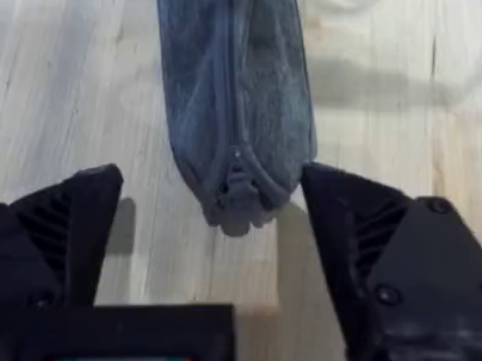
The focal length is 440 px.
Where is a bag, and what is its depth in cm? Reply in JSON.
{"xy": [235, 80], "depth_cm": 19.8}
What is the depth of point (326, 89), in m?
0.285
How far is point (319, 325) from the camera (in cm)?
25.2
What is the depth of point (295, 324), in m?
0.252
